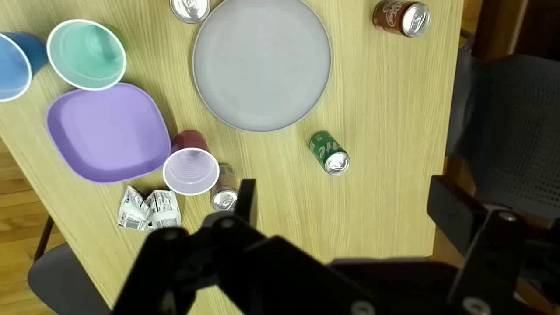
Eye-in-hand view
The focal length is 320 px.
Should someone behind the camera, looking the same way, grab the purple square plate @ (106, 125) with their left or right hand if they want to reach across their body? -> right
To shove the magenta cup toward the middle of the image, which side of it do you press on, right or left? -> left
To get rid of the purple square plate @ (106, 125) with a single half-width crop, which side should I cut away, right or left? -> left
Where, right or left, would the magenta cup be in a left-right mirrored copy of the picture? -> right
